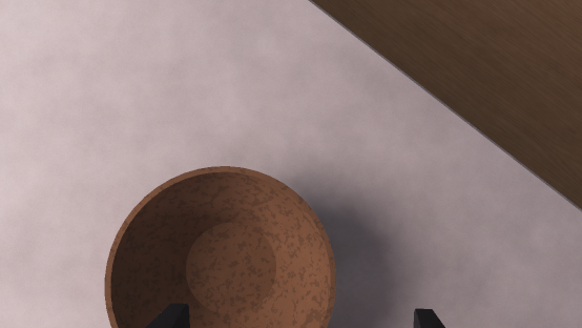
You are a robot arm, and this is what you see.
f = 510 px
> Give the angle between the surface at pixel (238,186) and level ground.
52 deg
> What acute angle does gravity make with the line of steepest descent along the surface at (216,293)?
90 deg
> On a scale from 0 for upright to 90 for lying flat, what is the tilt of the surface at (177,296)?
46 deg
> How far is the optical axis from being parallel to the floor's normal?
1 deg
